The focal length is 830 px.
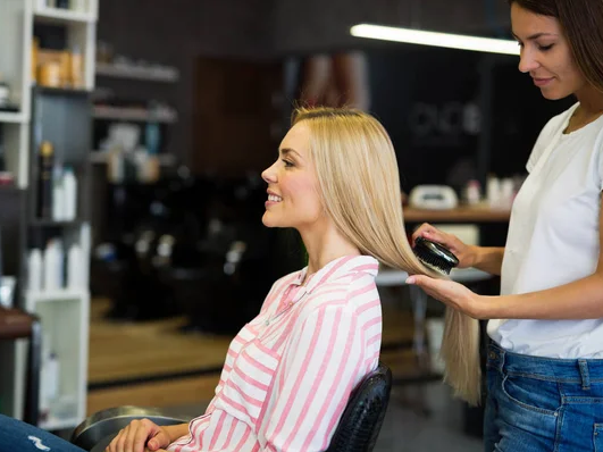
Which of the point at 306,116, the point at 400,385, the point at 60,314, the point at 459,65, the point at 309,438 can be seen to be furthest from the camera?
the point at 459,65

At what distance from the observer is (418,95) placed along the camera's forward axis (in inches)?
299

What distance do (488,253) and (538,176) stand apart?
249 mm

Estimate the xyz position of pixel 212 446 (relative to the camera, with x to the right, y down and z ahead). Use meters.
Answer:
(-0.15, 0.38, 1.43)

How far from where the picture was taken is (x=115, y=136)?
769 centimetres

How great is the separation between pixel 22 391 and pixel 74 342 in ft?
1.15

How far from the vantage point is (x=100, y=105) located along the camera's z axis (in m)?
7.69

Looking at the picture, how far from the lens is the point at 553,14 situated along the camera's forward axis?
4.35 ft

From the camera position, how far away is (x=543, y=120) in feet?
20.7

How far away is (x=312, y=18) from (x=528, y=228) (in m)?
7.16

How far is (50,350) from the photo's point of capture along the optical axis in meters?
3.62

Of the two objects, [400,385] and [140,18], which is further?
[140,18]

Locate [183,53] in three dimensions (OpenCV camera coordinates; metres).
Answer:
(-1.18, -1.72, 8.32)

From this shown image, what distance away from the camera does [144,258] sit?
648 centimetres

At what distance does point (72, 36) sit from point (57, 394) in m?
1.52

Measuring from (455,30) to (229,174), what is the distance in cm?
296

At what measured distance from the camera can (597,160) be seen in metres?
1.33

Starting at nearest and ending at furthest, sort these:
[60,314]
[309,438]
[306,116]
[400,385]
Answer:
[309,438] → [306,116] → [60,314] → [400,385]

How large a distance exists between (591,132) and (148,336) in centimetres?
485

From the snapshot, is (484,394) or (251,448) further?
(484,394)

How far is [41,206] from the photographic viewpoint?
11.0 ft

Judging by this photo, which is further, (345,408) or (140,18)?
(140,18)

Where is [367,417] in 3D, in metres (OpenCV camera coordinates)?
(0.10, 0.29, 1.27)
